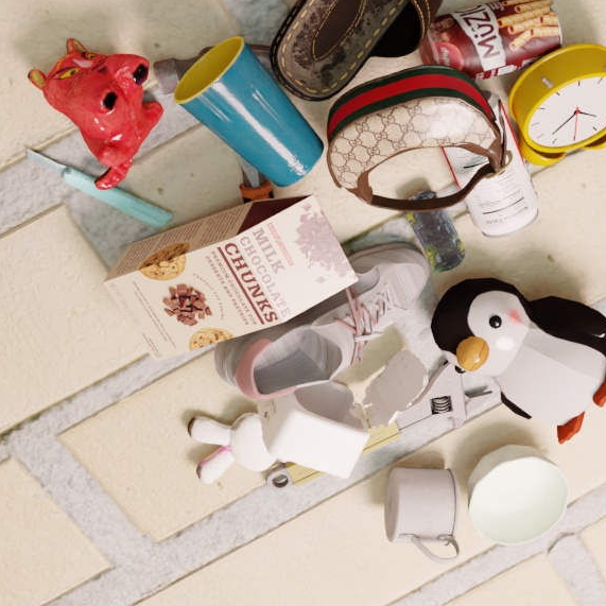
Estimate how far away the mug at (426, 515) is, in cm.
105.9
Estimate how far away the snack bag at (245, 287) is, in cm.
89.9
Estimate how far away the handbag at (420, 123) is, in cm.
88.1
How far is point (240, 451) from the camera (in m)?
1.00
